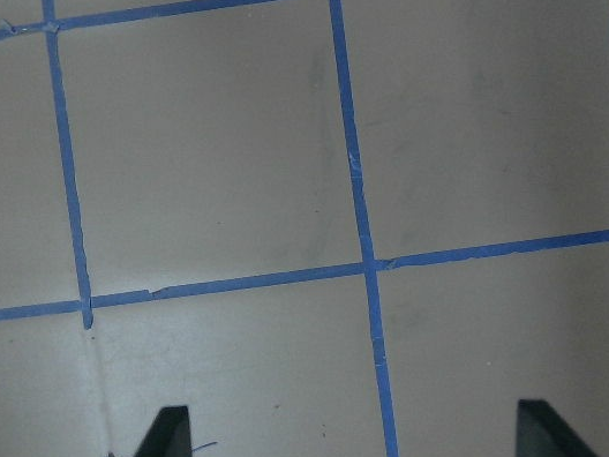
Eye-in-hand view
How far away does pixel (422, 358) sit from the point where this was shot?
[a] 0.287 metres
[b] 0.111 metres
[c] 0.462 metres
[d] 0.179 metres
c
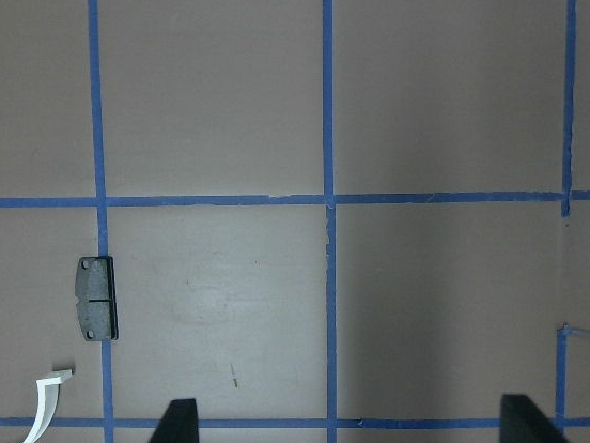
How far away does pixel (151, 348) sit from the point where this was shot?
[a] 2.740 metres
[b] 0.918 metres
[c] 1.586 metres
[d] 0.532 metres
d
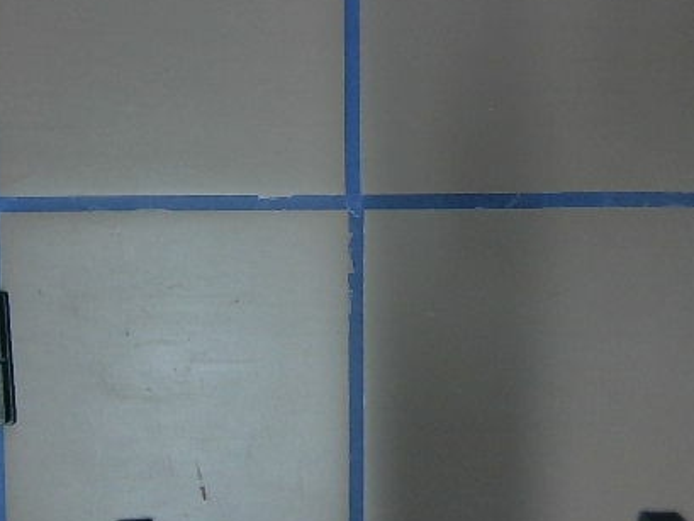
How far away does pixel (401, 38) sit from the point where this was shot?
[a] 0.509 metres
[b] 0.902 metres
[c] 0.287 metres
a
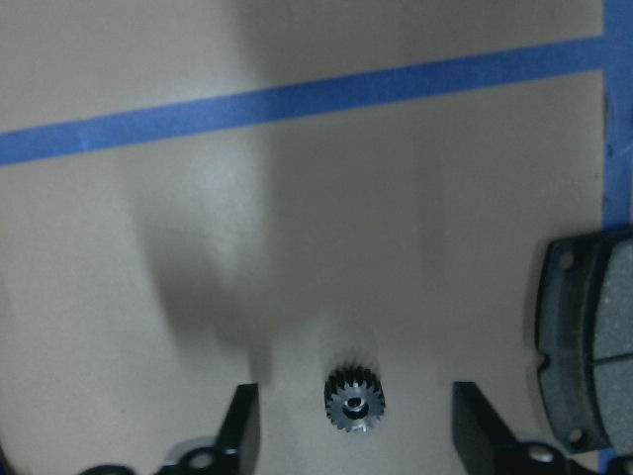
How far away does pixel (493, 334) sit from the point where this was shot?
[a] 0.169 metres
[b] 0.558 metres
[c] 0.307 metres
a
